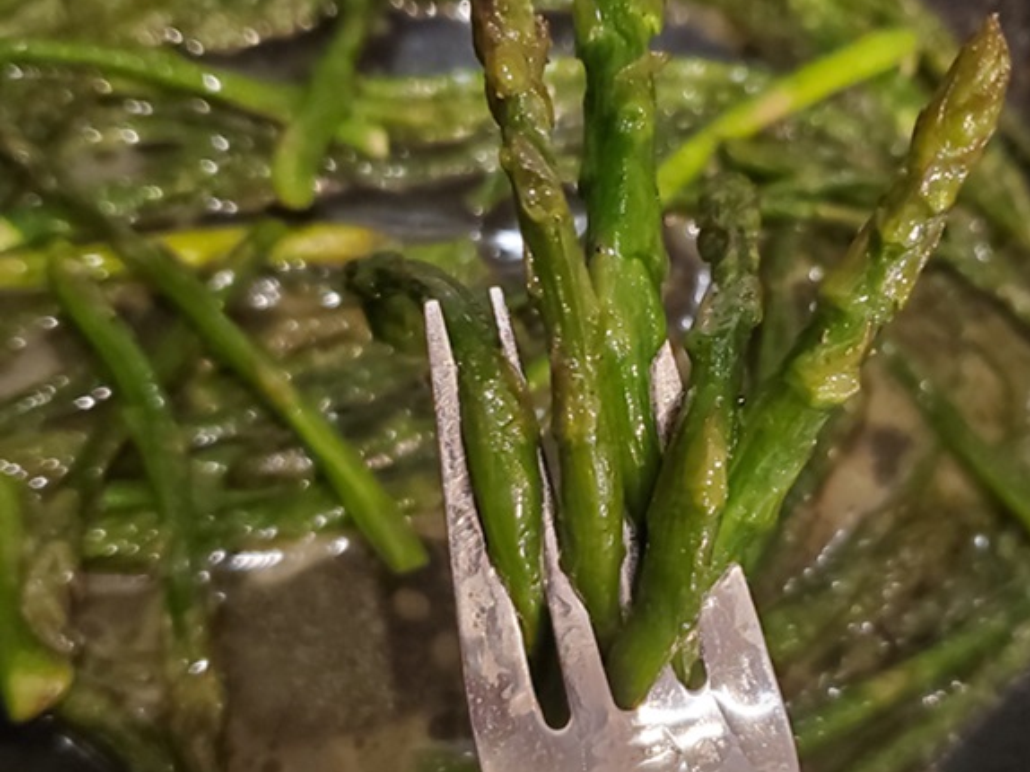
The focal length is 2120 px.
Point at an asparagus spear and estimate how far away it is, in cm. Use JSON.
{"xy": [555, 279], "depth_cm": 23.2}
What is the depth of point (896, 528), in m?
0.304
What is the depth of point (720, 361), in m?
0.235
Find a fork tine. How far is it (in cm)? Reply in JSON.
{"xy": [478, 577], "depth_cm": 23.3}
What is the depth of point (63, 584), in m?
0.273
